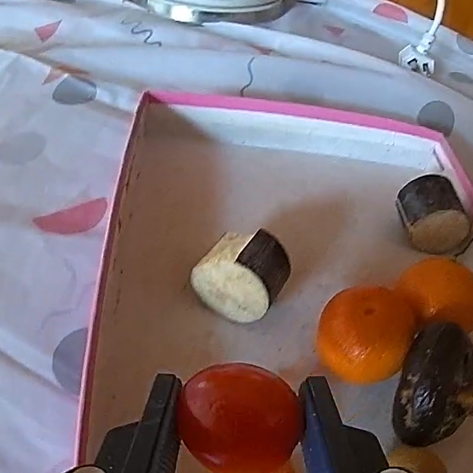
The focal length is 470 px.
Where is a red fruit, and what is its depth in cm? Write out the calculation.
Location: (239, 418)
Opposite edges: (182, 392), (293, 448)
Apparent size = sqrt((293 - 182)^2 + (448 - 392)^2) = 124 px
Real size: about 2.8 cm
Depth = focal length * real size / apparent size = 470 * 2.8 / 124 = 10.6 cm
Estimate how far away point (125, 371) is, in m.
0.17
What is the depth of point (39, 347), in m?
0.17
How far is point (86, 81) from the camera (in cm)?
29.1
